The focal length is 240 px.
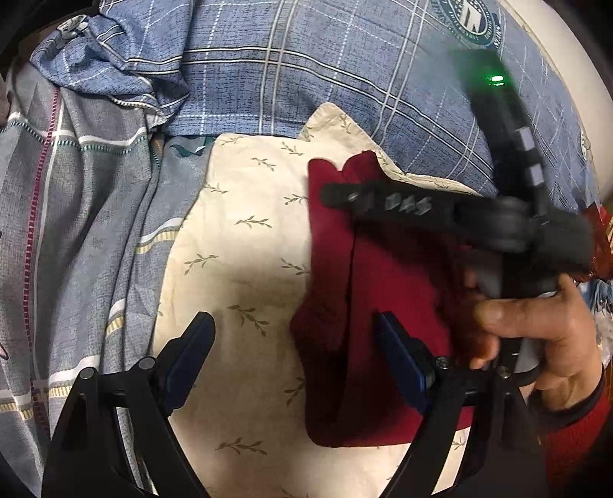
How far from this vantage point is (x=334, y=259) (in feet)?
0.465

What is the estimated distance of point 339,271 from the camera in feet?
0.451

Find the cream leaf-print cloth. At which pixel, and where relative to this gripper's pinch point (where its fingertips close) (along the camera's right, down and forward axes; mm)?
(245, 245), offset (-33, -38, 26)

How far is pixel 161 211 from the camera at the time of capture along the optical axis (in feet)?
0.543

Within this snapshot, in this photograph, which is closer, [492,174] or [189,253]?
[189,253]

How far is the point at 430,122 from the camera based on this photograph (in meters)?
0.242

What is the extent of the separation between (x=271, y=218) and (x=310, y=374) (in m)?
0.113

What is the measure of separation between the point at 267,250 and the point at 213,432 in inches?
4.67

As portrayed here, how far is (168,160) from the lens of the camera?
0.192m

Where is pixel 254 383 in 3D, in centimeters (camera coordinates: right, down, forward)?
(-2.2, 7.1, 11.2)

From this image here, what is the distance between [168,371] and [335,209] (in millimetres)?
138

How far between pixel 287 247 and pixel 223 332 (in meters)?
0.070

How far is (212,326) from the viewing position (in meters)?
0.108

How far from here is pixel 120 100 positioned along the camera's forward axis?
0.155 meters

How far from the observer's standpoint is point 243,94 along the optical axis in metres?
0.224

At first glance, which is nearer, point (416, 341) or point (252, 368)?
point (416, 341)

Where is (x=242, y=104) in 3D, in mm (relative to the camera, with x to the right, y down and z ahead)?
(-62, -172, 234)

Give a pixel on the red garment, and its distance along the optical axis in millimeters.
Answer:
(383,291), 133 millimeters

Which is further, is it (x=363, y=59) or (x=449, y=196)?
(x=363, y=59)
